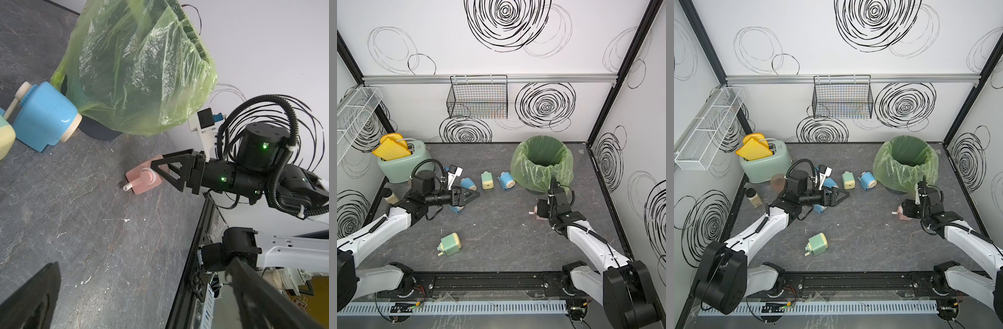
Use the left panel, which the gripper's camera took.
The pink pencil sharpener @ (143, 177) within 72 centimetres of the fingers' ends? Yes
